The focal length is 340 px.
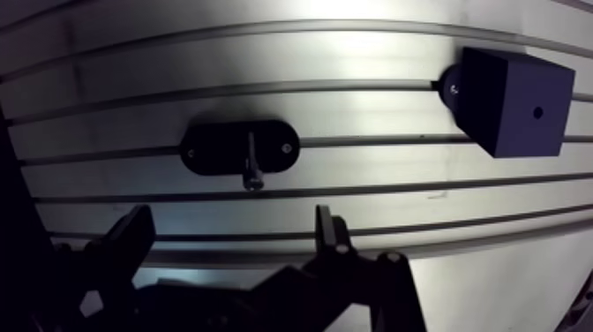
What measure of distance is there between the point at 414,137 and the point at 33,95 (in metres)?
0.380

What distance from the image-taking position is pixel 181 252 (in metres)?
0.350

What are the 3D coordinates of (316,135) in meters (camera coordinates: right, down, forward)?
(0.020, -0.034, 0.288)

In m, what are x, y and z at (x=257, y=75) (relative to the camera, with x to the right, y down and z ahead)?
(-0.029, -0.080, 0.264)

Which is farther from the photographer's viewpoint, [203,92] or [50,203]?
[50,203]

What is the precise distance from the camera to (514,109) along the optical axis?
203 millimetres

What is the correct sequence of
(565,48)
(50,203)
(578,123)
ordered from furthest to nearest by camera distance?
(50,203) > (578,123) > (565,48)

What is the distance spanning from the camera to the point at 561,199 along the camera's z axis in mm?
324

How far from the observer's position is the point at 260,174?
0.821ft

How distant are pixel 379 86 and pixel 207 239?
8.91 inches

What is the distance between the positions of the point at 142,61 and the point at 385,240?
294mm

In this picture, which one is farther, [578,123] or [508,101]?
[578,123]

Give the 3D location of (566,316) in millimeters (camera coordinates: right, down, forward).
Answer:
(514, 265, 437)

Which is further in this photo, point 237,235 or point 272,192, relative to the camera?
point 237,235

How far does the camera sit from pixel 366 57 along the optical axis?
257 millimetres

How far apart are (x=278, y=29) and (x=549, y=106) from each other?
224 mm

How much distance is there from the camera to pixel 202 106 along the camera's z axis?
0.276m

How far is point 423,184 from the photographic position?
1.042 feet

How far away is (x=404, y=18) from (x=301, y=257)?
0.252 m

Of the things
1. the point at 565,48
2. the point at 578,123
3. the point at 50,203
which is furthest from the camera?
the point at 50,203

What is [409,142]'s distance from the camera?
0.295 metres

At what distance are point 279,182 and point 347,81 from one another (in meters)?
0.109

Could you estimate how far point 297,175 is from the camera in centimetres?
30.7
